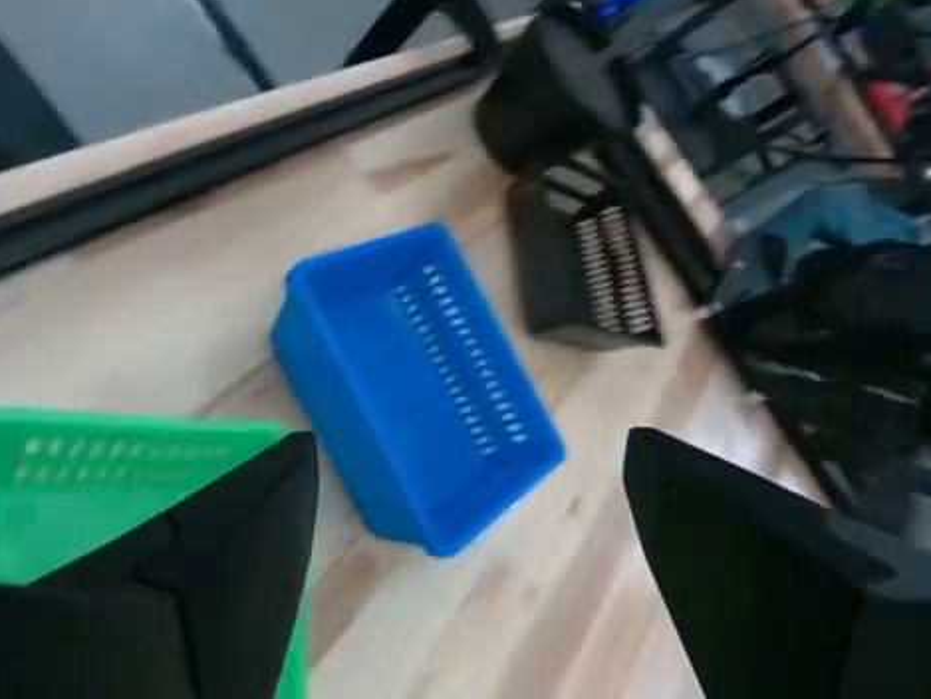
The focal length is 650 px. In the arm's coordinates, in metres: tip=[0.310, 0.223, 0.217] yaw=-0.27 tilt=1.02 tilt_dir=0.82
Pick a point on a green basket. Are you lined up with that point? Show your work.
Green basket: at (70, 479)
Spot straight below the gripper: (127, 603)
Offset right in the picture ≈ -0.035 m
Offset up in the picture ≈ 0.042 m
Picture right, in the arm's axes = (cos(yaw), sin(yaw)) = (cos(-0.27), sin(-0.27)) = (0.964, -0.267)
Picture up, in the arm's axes = (-sin(yaw), cos(yaw)) = (0.267, 0.964)
Move = offset right × picture right + offset up × picture up = -0.035 × (0.964, -0.267) + 0.042 × (0.267, 0.964) = (-0.023, 0.050) m
Goal = tip + move = (0.310, 0.223) + (-0.023, 0.050) = (0.287, 0.273) m
Length of the move = √((-0.023)² + 0.050²) = 0.055 m
Lined up (within 0.02 m)? 0.055 ≥ 0.02, so no
